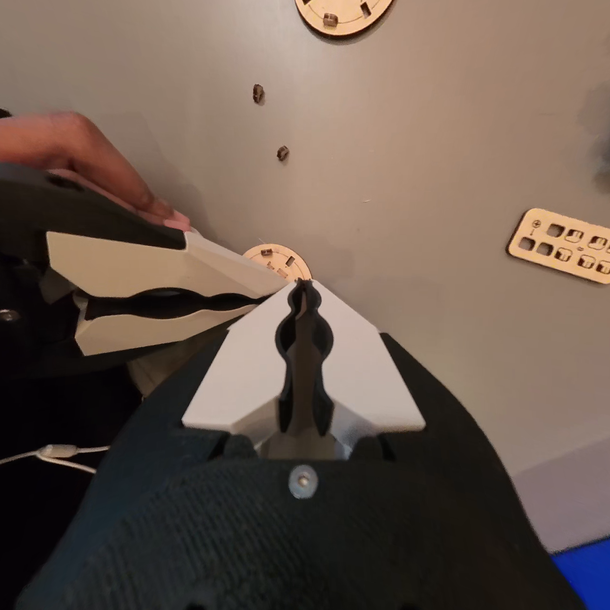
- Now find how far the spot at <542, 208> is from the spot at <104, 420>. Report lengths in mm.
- I get 299 millimeters.
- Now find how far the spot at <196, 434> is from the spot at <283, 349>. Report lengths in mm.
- I get 47 millimeters.
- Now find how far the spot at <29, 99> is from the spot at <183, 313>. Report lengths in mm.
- I get 178 millimeters.
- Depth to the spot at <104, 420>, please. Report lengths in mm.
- I'd estimate 181 millimeters.
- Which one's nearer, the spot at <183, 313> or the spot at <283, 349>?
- The spot at <283, 349> is closer to the camera.
